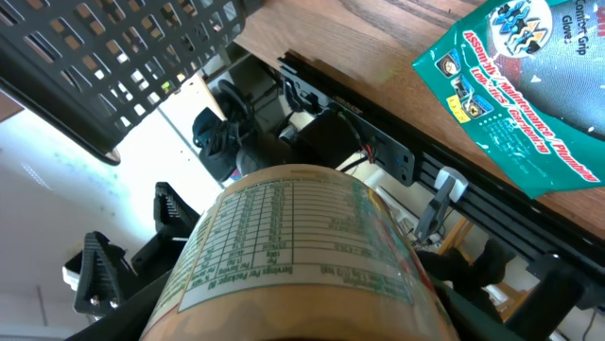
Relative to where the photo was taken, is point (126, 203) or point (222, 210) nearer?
point (222, 210)

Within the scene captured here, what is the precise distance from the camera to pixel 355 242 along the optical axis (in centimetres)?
7.0

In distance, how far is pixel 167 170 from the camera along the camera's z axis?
275.6cm

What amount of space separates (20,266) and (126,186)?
3.233 ft

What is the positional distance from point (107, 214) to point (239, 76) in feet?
5.384

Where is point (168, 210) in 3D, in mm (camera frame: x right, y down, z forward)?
(-156, 49, 366)

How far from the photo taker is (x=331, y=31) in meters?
0.323

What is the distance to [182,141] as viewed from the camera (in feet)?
8.895

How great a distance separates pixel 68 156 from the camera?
2248 mm

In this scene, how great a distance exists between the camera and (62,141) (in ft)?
7.166

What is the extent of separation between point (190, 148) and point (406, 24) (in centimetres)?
275.1

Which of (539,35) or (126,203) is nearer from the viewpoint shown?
(539,35)

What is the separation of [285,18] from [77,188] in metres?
2.665

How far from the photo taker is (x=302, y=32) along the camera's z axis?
36.9 cm

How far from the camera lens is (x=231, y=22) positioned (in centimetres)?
38.1

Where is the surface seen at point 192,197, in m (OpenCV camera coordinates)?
(-1.059, 0.275, 3.027)

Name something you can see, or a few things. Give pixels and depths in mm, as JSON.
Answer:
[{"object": "jar", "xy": [294, 251], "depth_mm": 66}]

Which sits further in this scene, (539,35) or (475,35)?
(475,35)
